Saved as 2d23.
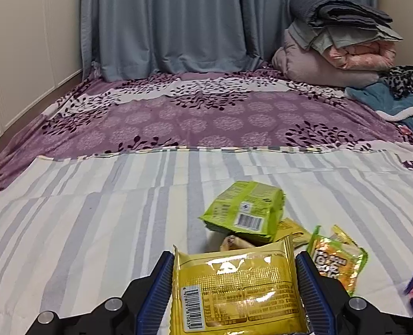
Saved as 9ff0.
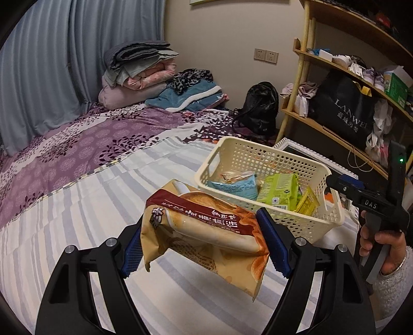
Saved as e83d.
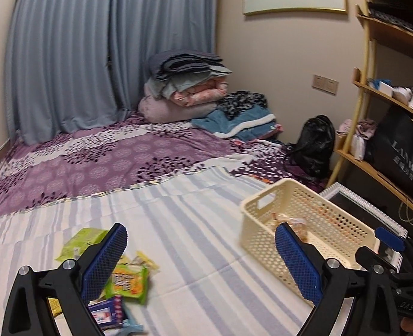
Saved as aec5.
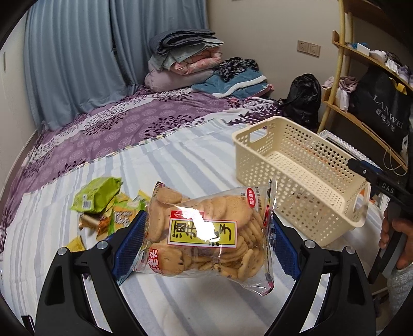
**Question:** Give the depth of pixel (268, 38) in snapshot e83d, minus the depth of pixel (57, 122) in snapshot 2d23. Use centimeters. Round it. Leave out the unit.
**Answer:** 20

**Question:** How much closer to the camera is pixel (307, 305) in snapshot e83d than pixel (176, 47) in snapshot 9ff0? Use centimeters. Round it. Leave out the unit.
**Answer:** 98

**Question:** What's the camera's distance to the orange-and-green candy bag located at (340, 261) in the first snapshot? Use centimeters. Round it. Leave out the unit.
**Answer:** 21

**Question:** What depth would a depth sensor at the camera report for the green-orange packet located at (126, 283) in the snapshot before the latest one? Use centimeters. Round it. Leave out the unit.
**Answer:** 24

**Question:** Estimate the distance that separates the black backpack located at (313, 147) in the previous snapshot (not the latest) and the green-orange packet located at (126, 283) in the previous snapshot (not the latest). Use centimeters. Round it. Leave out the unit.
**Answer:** 92

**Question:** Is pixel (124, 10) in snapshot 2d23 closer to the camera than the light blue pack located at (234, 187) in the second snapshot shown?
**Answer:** no

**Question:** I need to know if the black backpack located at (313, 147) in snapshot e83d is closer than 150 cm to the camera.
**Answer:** yes

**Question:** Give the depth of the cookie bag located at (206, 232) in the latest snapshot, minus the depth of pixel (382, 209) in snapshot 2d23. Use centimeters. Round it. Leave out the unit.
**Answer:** -24

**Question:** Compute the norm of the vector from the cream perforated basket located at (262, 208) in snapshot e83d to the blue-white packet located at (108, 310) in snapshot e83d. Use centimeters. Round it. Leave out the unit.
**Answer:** 35

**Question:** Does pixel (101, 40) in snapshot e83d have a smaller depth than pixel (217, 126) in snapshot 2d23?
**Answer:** no

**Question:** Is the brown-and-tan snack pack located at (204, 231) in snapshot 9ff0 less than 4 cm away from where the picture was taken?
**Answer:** no

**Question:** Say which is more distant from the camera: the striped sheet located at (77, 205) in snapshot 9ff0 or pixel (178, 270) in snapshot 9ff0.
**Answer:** striped sheet located at (77, 205) in snapshot 9ff0

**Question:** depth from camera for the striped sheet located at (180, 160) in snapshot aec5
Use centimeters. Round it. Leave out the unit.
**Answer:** 43

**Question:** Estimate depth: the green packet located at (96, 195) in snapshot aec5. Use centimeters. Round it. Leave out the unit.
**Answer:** 26

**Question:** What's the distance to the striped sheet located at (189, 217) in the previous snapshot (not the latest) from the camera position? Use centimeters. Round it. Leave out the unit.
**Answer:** 46

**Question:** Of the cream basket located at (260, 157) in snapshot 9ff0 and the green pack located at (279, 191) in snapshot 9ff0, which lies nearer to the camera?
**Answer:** green pack

